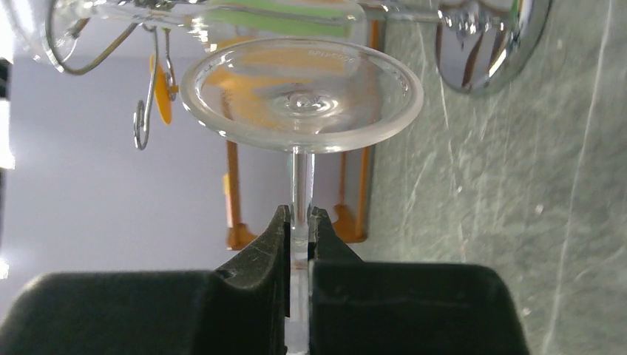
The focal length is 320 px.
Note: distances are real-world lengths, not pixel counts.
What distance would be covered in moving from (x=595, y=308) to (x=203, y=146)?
2.763 feet

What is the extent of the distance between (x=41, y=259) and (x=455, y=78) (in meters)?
0.977

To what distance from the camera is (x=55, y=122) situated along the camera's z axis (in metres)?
0.822

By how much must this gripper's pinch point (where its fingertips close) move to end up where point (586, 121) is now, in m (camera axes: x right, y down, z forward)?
(0.195, -0.057, 0.075)

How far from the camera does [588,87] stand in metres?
0.223

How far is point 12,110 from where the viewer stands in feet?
2.660

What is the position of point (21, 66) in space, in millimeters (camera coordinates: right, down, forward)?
(-780, -285, 831)

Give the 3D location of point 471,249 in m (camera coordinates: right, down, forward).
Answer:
(0.170, 0.082, 0.357)

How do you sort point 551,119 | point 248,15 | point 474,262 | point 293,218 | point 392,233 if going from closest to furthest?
point 293,218 < point 248,15 < point 551,119 < point 474,262 < point 392,233

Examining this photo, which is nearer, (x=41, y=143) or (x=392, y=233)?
(x=392, y=233)

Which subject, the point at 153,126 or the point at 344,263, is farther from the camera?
the point at 153,126

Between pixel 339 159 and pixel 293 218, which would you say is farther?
pixel 339 159

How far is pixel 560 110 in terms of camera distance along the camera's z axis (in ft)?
0.803

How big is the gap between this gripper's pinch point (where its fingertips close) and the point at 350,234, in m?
0.596

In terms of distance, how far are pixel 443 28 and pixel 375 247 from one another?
44.0 centimetres

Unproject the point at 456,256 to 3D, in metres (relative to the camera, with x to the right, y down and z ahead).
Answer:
(0.166, 0.097, 0.386)

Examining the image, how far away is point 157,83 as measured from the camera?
32.5 cm

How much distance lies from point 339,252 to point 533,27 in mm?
276

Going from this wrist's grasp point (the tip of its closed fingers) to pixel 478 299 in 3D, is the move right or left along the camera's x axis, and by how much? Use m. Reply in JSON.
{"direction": "right", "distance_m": 0.022}

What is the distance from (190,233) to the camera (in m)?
0.831

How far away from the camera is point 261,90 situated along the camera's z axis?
114mm

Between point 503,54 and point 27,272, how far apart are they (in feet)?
3.434

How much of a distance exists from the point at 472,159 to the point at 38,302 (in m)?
0.375

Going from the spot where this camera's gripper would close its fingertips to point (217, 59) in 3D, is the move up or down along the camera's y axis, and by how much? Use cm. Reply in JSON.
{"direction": "up", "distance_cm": 6.2}

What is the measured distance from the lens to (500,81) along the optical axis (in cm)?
29.8

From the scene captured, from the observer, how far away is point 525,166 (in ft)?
0.916

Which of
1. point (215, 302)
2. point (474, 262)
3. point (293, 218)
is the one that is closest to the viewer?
point (215, 302)
